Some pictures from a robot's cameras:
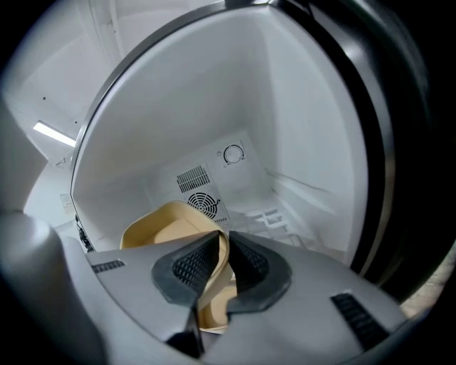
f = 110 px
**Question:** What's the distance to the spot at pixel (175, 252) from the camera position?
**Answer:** 2.5 in

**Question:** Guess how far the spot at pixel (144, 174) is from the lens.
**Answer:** 9.6 in

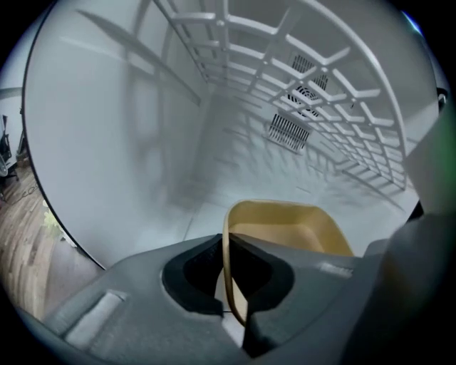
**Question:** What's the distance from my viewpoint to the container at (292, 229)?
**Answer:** 5.4 in

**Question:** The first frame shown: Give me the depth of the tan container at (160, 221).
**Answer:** 6.1 in

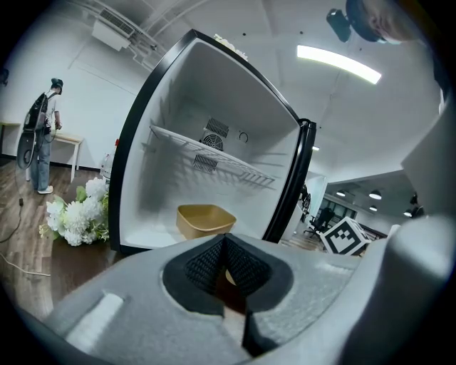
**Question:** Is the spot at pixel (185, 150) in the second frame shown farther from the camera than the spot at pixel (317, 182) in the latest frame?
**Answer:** no

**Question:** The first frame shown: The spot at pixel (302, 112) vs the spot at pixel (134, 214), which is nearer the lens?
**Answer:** the spot at pixel (302, 112)

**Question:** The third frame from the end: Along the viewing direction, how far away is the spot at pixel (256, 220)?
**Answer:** 10.5 in

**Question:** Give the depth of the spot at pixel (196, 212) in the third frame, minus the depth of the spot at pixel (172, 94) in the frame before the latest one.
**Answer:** 9.8 in

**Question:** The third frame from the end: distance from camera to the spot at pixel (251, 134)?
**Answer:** 8.3 in

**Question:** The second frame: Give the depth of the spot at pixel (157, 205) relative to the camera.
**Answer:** 4.7 in

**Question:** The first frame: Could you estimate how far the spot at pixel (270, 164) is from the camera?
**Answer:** 5.9 in

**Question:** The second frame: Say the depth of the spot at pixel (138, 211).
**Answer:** 3.4 in

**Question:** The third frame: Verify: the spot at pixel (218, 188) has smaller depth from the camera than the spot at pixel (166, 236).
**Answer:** no

